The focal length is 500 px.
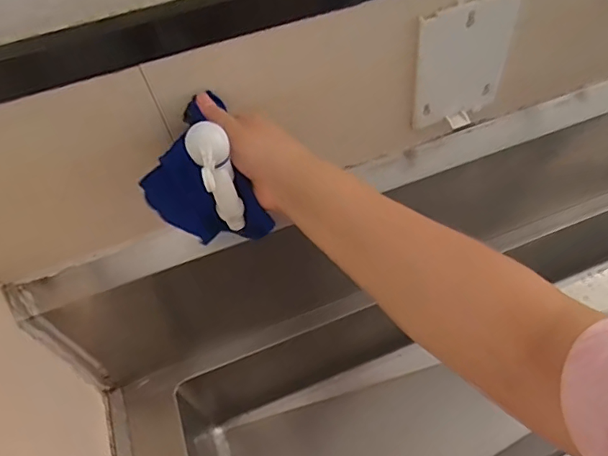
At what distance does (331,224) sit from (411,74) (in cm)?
23.7

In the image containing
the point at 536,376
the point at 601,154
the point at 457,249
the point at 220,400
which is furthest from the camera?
the point at 220,400

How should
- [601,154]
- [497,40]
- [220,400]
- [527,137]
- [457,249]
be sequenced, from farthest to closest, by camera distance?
[220,400] → [601,154] → [527,137] → [497,40] → [457,249]

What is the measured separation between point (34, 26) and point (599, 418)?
47.2 centimetres

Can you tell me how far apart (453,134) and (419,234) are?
0.318 m

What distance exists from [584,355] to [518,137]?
468mm

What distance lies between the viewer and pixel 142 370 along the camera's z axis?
766 millimetres

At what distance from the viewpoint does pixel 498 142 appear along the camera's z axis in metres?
0.661

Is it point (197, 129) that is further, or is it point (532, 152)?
point (532, 152)

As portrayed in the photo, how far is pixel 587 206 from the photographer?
84.4cm

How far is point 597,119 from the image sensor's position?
0.678 m

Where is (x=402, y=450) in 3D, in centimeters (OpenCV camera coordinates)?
(21.8, 48.7, 105.4)

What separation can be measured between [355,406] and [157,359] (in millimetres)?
482

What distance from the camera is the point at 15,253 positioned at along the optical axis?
1.923ft

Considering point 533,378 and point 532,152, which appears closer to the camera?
point 533,378

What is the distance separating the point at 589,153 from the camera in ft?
2.484

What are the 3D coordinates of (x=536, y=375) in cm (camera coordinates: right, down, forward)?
(14.5, 9.1, 29.3)

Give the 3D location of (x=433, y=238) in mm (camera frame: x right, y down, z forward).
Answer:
(96, 8, 357)

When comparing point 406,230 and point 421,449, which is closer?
point 406,230

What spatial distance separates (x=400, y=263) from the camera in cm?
35.8

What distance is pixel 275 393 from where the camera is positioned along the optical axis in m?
0.915

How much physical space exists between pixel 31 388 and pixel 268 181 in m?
0.360

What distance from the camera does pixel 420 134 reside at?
61.1cm
